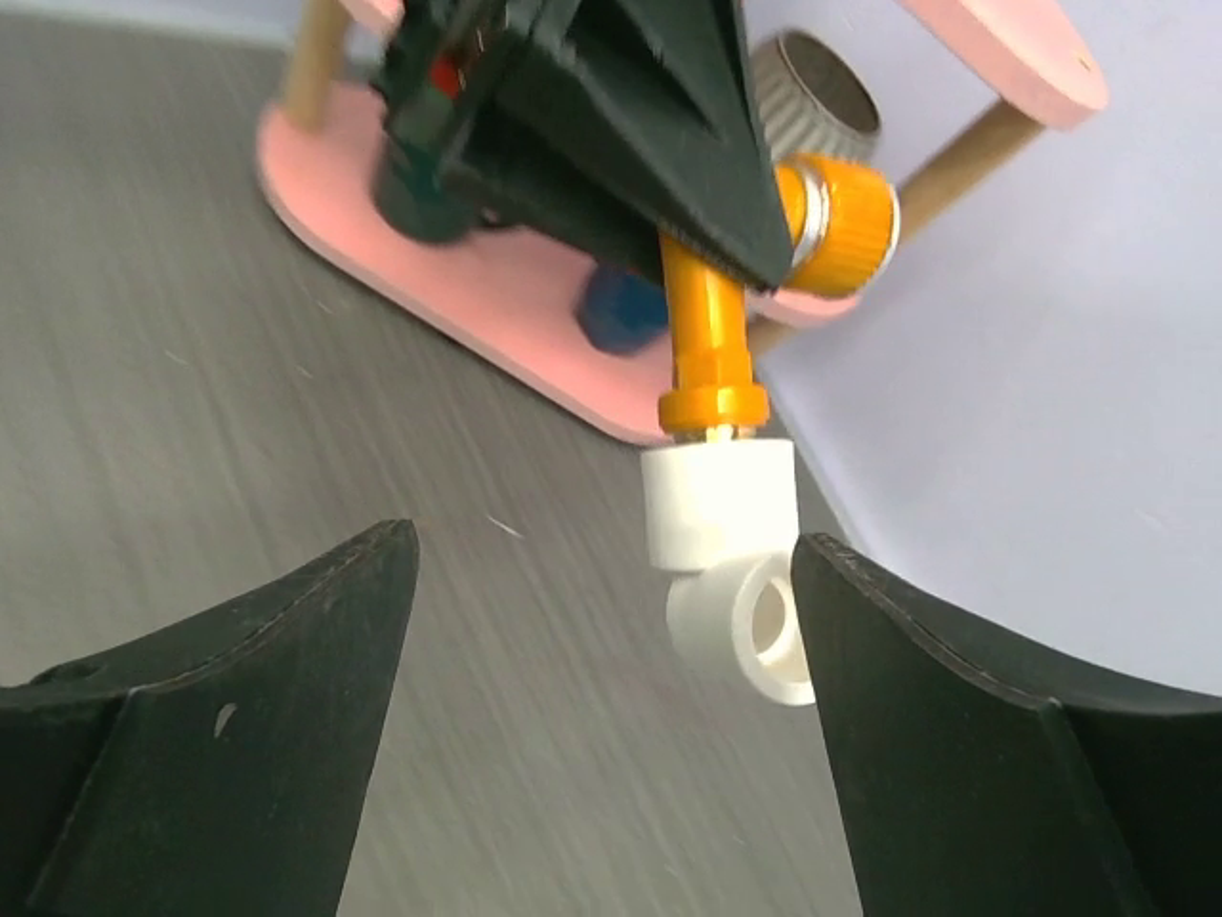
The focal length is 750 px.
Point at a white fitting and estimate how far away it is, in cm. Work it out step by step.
Location: (718, 497)
Endpoints: (716, 441), (735, 679)
Size in pixels = sqrt((735 - 716)**2 + (679 - 441)**2) = 239 px
Real size ~ 5.3 cm
Depth = focal length * real size / size in pixels = 750 * 5.3 / 239 = 16.6 cm
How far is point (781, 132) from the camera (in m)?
0.41
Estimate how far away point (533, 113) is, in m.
0.15
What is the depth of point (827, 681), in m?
0.13
